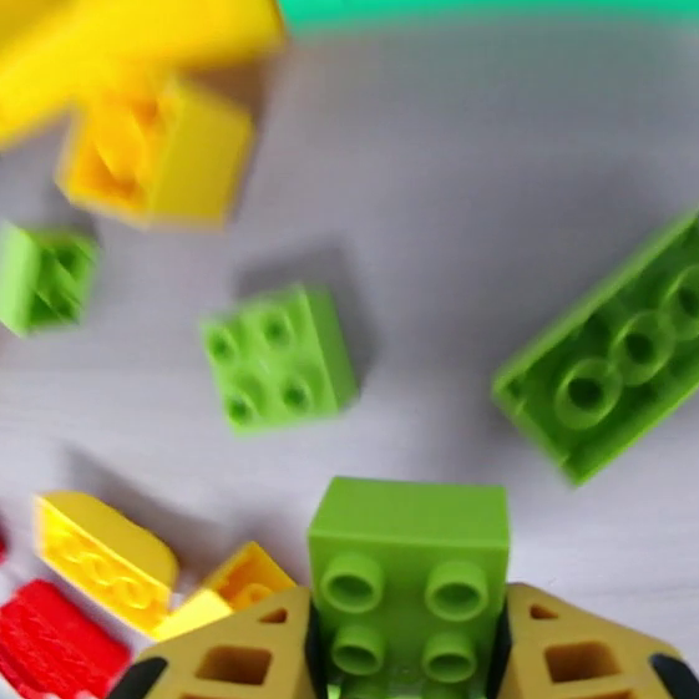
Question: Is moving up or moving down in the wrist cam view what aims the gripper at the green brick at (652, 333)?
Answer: up

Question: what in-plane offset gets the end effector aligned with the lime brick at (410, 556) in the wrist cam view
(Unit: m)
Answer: left by 0.003; up by 0.025

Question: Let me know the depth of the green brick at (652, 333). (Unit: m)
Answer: 0.108

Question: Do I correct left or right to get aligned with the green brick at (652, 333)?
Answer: right

